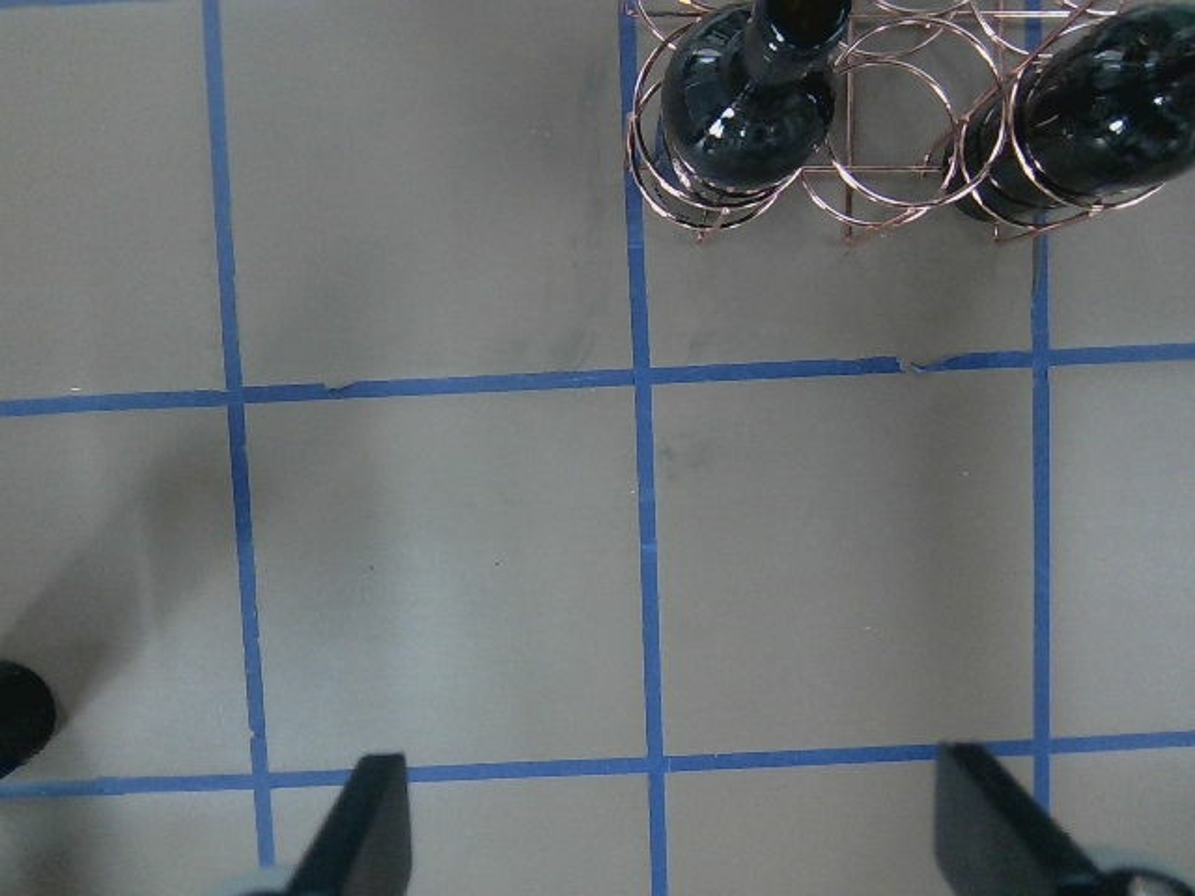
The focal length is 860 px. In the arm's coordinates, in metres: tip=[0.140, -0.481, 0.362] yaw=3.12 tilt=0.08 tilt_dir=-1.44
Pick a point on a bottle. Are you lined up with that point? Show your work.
Bottle: at (1106, 112)
Spot straight below the gripper: (632, 534)
Error right in the image: about 0.190 m
Error up in the image: about 0.186 m
Image right, in the arm's axes = (cos(yaw), sin(yaw)) = (cos(3.12), sin(3.12)) = (-1.000, 0.022)
Image up, in the arm's axes = (-sin(yaw), cos(yaw)) = (-0.022, -1.000)
Move = error right * image right + error up * image up = 0.190 * (-1.000, 0.022) + 0.186 * (-0.022, -1.000) = (-0.194, -0.182) m
Target = tip + move = (0.140, -0.481) + (-0.194, -0.182) = (-0.054, -0.663) m
Distance to move = sqrt((-0.194)^2 + (-0.182)^2) = 0.266 m
Lined up (within 0.02 m)? 0.266 >= 0.02, so no
